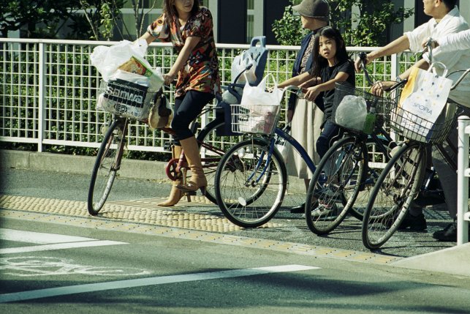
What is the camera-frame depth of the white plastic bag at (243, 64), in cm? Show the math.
Opposite edges: (244, 51), (244, 83)
Physical span across the view ~ 28.0 cm
Span in the image = 83 - 51 = 32 px
Focal length ~ 1880 px
Distance = focal length * physical span / span in the image = 1880 * 28.0 / 32 = 1645.0 cm
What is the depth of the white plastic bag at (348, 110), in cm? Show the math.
Opposite edges: (350, 94), (350, 130)
Physical span across the view ~ 26.3 cm
Span in the image = 130 - 94 = 36 px
Distance = focal length * physical span / span in the image = 1880 * 26.3 / 36 = 1373.4 cm
